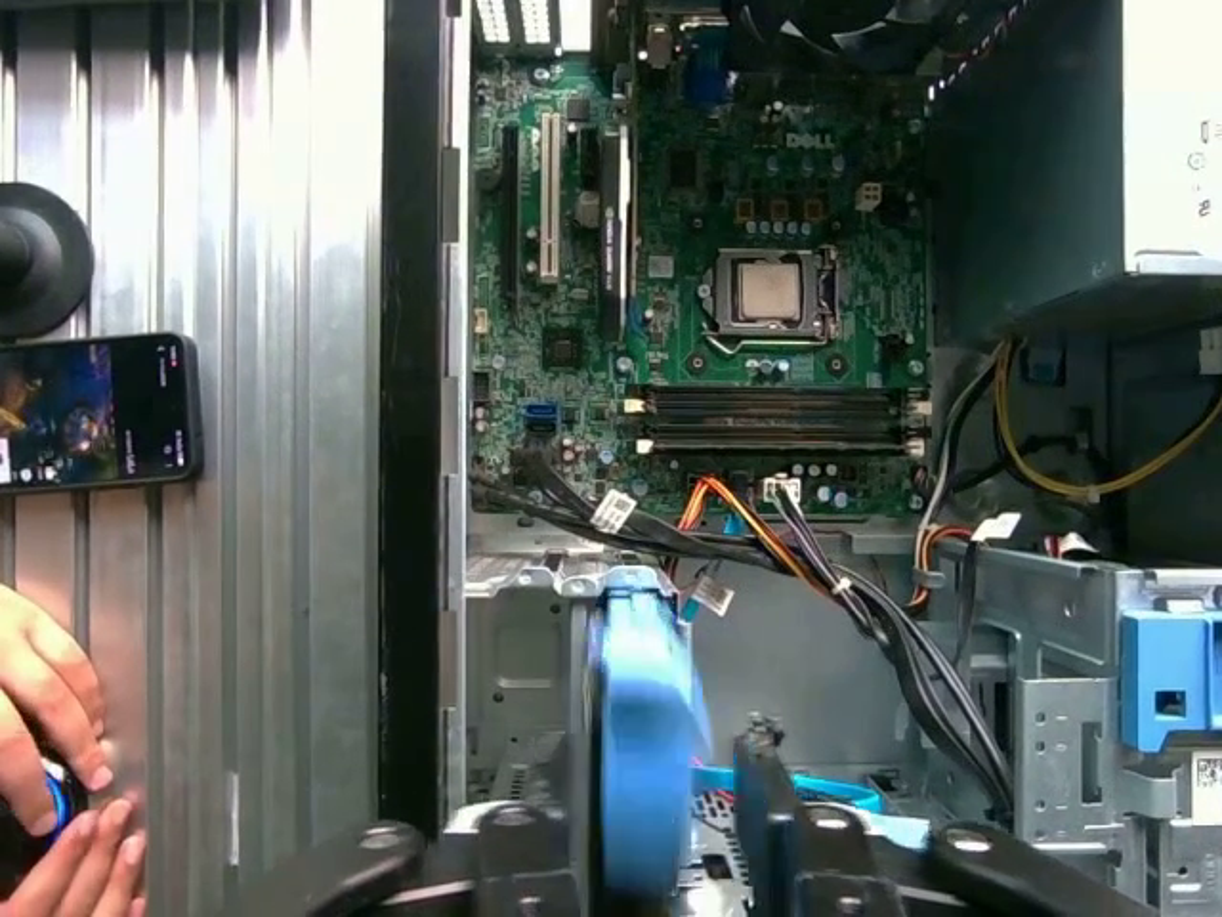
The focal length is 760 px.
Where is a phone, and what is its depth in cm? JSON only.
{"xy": [100, 411], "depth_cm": 39.4}
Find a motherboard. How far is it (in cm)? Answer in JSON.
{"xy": [697, 243], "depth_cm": 40.3}
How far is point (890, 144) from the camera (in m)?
0.406
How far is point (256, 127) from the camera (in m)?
0.415
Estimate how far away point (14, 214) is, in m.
0.400
